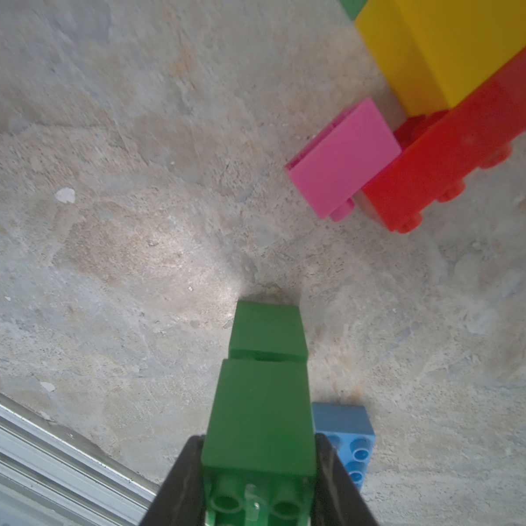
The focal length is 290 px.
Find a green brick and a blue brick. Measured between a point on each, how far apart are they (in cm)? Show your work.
Green brick: pixel (260, 463), depth ≈ 7.7 cm
Blue brick: pixel (342, 422), depth ≈ 15.2 cm
Difference in the image plane ≈ 5.0 cm
Depth difference = 15.2 − 7.7 = 7.5 cm
Total distance = √(difference in the image plane² + depth difference²) = √(5.0² + 7.5²) = 9.0 cm
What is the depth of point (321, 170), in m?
0.086
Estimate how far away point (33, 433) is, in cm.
17.9
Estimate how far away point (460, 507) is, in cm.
19.2
